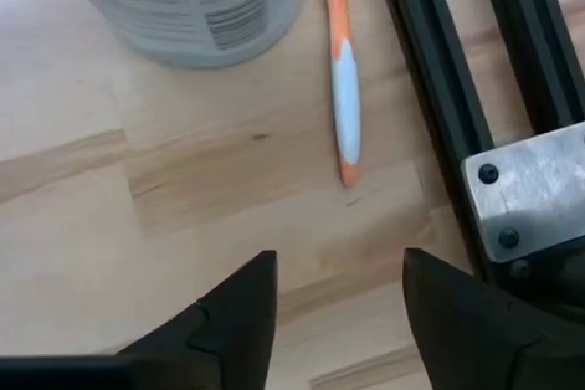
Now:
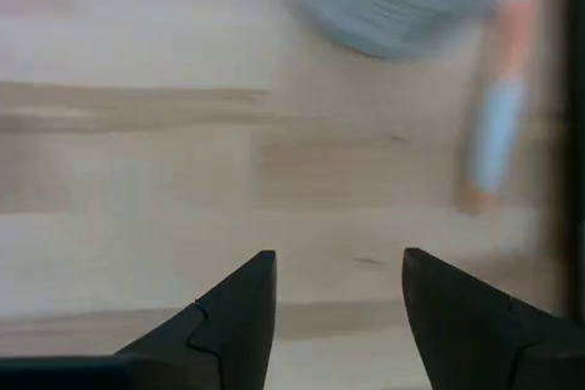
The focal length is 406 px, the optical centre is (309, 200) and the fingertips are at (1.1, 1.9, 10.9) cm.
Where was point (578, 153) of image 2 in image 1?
[430, 99]
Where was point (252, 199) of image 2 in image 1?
[140, 228]
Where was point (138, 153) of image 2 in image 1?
[23, 217]
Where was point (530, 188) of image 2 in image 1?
[399, 145]
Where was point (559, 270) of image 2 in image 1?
[450, 213]
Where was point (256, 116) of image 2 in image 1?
[119, 153]
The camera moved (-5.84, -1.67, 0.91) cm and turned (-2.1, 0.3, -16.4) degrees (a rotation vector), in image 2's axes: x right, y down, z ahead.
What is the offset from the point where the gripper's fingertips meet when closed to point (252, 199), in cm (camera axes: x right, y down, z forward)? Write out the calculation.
Match in image 1: (140, 228)
Lens distortion: small
Without the rotation = (140, 228) rotated by (2.1, -0.3, 16.4) degrees = (139, 164)
Shift in x = 139 - 252 = -113 px
Pixels from centre = 139 - 309 = -170 px
Depth = (focal length * move right - pixels from centre * move ahead) / shift = (406 * (-5.84) - (-170) * 0.91) / (-113) = (-2371.04 - (-154.7)) / (-113) = -2216.34 / (-113) = 19.6 cm
Right of the camera = (x - centre x) * depth / focal length = (252 - 309) * 19.6 / 406 = -2.8 cm
Down from the camera = (y - centre y) * depth / focal length = (199 - 200) * 19.6 / 406 = 0.0 cm
From the fingertips = (right, down, depth) - fingertips = (-2.8, 0.0, 19.6) - (1.1, 1.9, 10.9) = (-3.9, -1.9, 8.7) cm
If I closed now, would that point be between the fingertips? no
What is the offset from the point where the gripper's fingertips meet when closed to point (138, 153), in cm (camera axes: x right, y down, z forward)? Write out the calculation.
Match in image 1: (23, 217)
Lens distortion: small
Without the rotation = (23, 217) rotated by (2.1, -0.3, 16.4) degrees = (28, 120)
Shift in x = 28 - 138 = -110 px
Pixels from centre = 28 - 309 = -281 px
Depth = (focal length * move right - pixels from centre * move ahead) / shift = (406 * (-5.84) - (-281) * 0.91) / (-110) = (-2371.04 - (-255.71)) / (-110) = -2115.33 / (-110) = 19.2 cm
Right of the camera = (x - centre x) * depth / focal length = (138 - 309) * 19.2 / 406 = -8.1 cm
Down from the camera = (y - centre y) * depth / focal length = (153 - 200) * 19.2 / 406 = -2.2 cm
From the fingertips = (right, down, depth) - fingertips = (-8.1, -2.2, 19.2) - (1.1, 1.9, 10.9) = (-9.2, -4.1, 8.3) cm
If I closed now, would that point be between the fingertips? no
